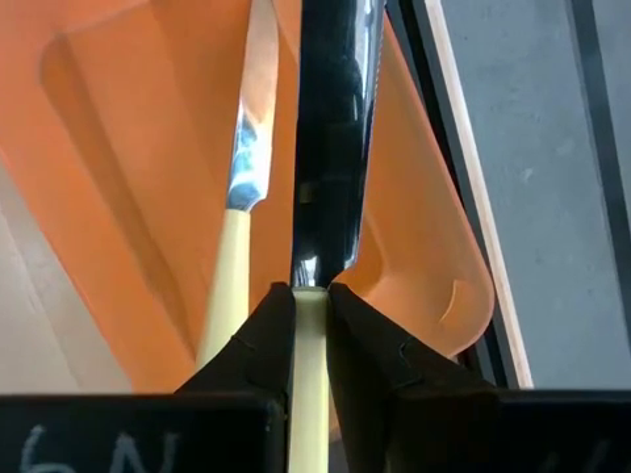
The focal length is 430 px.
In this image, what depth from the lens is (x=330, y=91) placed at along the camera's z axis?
0.101 m

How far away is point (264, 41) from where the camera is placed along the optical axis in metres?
0.185

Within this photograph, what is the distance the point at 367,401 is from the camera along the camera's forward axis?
7.7 cm

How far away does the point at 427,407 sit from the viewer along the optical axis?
2.25 inches

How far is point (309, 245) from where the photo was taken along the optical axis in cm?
11.2

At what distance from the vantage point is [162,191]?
190mm

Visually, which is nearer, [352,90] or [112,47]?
[352,90]

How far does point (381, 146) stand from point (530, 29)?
1.236m

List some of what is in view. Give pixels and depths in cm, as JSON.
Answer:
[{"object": "pale-yellow-handled utensil", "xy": [327, 145], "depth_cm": 10.5}]

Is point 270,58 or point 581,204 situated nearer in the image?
point 270,58

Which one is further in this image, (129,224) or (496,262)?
(496,262)

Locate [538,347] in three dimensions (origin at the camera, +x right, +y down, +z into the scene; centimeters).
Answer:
(62.9, 31.6, 127.4)

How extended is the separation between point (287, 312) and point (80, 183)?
136 millimetres

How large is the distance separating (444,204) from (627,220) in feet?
4.800

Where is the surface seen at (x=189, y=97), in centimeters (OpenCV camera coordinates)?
(-5.7, -6.3, 19.0)

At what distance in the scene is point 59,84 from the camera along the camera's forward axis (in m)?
0.171

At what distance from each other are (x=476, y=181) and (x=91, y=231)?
0.619ft

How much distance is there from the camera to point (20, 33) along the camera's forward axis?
16.3 centimetres
